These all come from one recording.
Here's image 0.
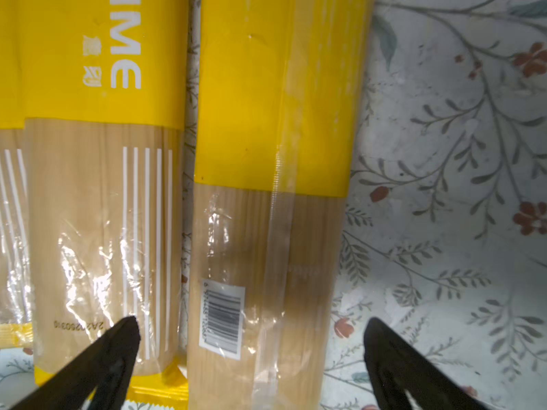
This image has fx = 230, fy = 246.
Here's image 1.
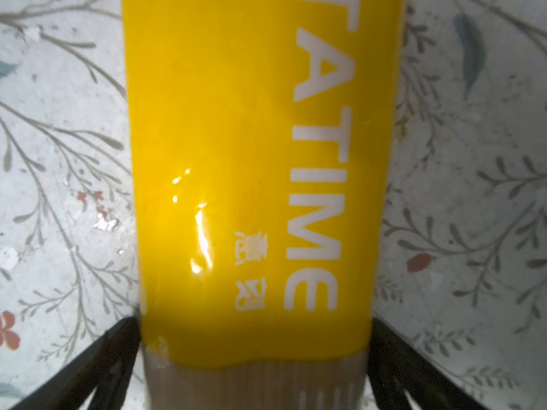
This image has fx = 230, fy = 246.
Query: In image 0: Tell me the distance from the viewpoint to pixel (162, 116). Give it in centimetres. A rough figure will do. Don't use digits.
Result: Eleven centimetres.
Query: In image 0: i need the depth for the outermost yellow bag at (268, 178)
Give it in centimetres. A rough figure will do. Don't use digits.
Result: Eleven centimetres.
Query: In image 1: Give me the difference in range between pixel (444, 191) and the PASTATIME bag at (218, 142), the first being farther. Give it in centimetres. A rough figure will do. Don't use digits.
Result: Four centimetres.
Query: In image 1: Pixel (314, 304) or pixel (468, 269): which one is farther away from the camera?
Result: Pixel (468, 269).
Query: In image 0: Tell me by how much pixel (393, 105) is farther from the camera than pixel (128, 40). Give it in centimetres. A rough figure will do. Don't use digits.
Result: Three centimetres.
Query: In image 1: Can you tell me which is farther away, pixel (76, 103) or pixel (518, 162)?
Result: Pixel (518, 162).
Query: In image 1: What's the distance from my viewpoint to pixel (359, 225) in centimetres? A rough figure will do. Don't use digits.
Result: Seven centimetres.
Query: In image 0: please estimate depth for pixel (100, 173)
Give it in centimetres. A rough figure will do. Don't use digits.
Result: Eleven centimetres.
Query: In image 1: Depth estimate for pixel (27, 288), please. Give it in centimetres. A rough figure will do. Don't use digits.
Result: Eight centimetres.
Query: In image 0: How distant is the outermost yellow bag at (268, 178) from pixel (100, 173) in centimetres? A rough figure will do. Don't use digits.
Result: Nine centimetres.
